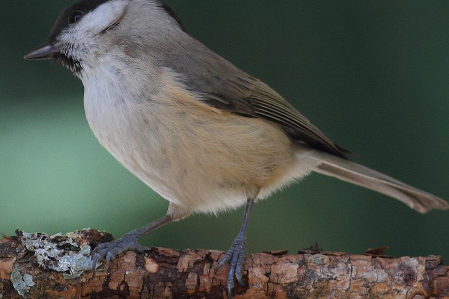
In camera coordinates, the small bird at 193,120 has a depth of 228 millimeters.
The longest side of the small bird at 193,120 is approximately 112 millimeters.
